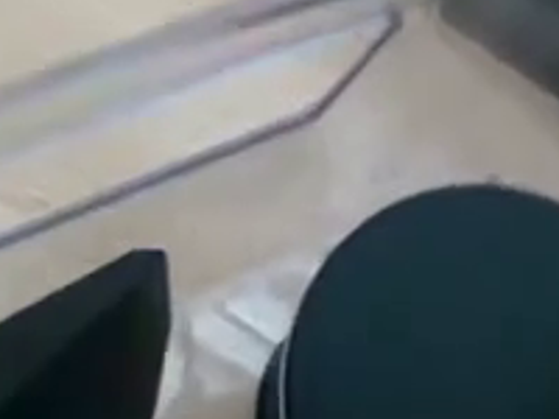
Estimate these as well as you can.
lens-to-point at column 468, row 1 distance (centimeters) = 21.9
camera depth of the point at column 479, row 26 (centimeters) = 21.9
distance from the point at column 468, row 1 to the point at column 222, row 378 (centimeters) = 10.7
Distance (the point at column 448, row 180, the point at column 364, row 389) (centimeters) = 11.9
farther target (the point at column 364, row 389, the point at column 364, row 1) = point at column 364, row 1
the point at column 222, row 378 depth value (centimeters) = 19.9
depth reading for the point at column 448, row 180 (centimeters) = 21.1
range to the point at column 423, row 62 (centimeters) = 21.9
